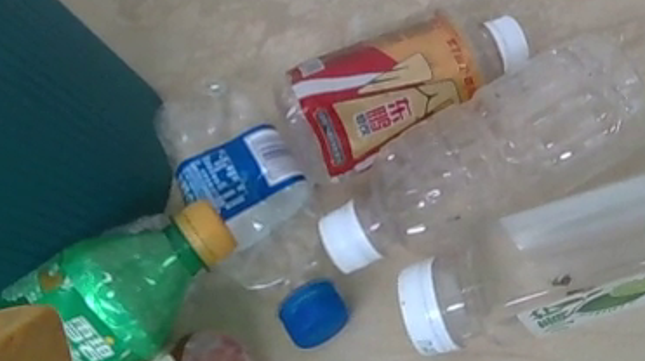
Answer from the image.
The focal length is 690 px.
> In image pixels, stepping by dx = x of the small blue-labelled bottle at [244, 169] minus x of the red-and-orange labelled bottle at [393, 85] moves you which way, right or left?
Left
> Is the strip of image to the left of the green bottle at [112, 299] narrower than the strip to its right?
Yes
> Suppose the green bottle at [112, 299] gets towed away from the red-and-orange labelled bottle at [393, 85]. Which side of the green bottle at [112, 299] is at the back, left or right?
Right
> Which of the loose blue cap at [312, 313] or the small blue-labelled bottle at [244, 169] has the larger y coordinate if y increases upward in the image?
The small blue-labelled bottle
